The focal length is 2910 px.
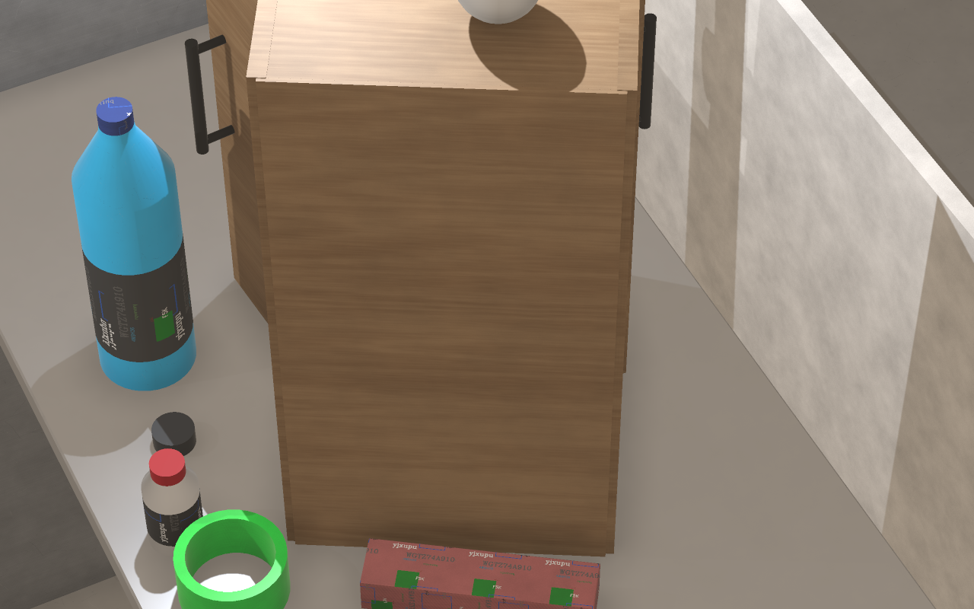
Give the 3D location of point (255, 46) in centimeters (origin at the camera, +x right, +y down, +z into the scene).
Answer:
(-16.8, -18.7, 210.5)

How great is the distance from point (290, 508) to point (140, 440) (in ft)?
0.605

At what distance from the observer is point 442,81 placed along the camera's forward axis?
6.831 ft

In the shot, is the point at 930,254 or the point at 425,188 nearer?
the point at 425,188

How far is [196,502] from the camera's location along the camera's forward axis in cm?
245.4

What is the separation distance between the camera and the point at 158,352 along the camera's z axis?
2575 mm

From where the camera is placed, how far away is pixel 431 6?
2134 mm

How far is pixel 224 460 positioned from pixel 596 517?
0.344 m

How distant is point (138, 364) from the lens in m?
2.582

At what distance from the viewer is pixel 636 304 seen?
2677 millimetres

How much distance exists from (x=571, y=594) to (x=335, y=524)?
214 millimetres

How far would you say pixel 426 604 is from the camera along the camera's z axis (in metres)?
2.432

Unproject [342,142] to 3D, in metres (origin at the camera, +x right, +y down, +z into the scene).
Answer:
(-0.106, -0.118, 2.125)

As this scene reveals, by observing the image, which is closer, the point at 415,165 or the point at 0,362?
the point at 415,165

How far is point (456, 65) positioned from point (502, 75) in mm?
35

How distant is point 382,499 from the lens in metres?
2.442

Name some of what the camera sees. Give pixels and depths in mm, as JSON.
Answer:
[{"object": "box", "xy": [472, 579], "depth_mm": 2424}, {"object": "bottle", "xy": [134, 253], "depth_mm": 2474}]
